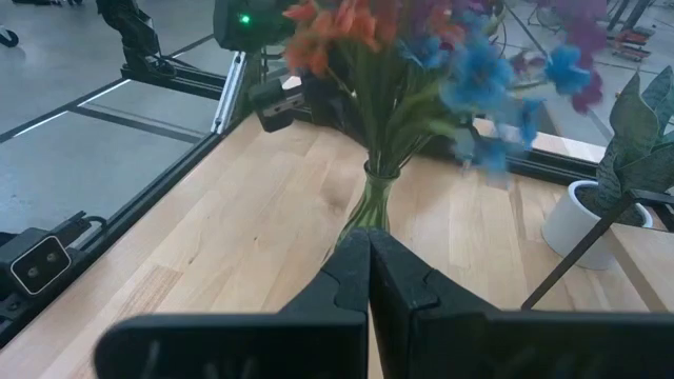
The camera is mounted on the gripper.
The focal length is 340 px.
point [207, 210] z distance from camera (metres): 0.44
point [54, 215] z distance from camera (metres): 1.39
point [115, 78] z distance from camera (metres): 2.36
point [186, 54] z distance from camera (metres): 2.81
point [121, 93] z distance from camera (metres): 2.23
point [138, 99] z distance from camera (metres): 2.18
